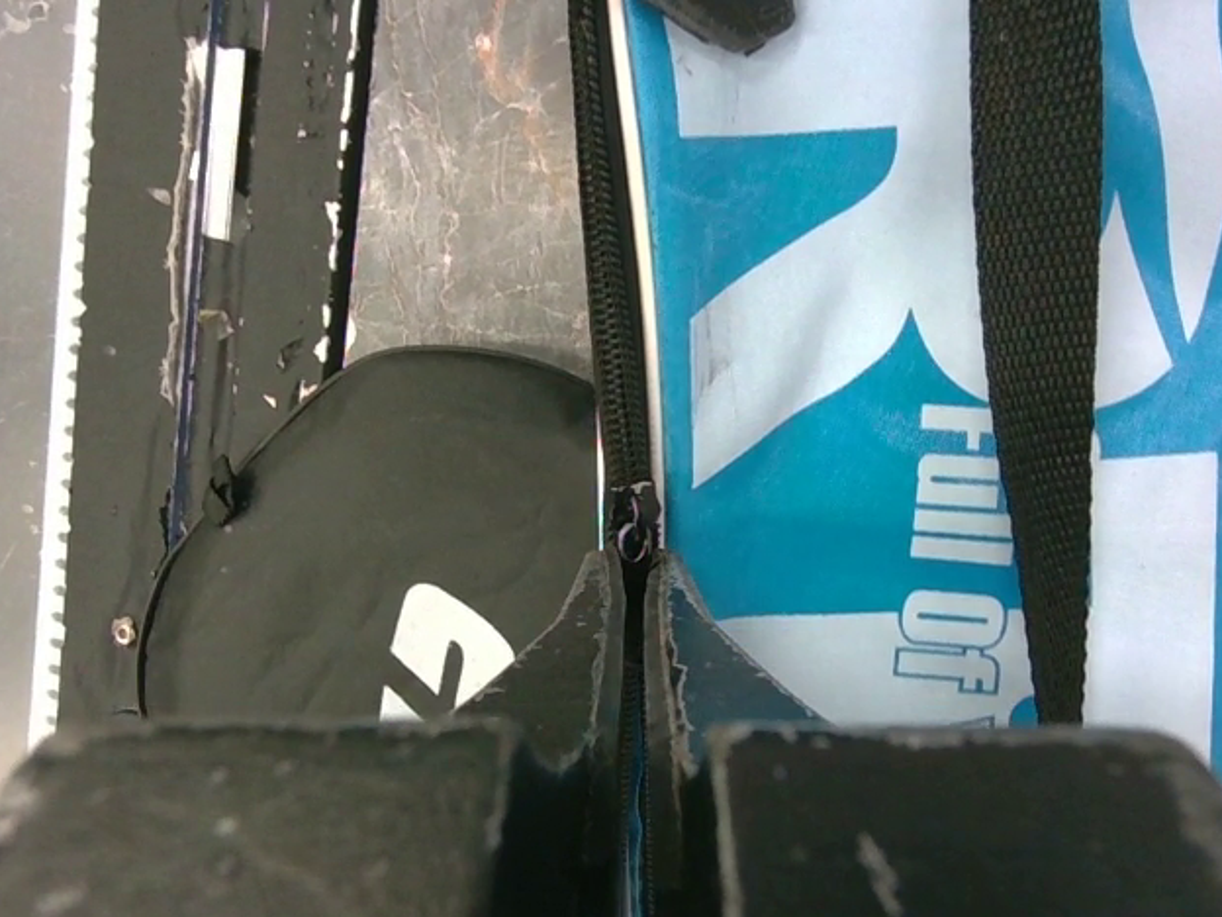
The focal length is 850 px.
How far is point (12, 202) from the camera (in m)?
0.339
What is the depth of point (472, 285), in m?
0.287
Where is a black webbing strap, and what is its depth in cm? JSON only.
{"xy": [1034, 38], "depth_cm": 13.5}
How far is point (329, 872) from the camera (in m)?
0.031
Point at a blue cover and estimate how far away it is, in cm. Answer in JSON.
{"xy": [839, 524], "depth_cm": 15.8}
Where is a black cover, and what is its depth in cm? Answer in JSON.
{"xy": [418, 481], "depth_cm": 26.3}
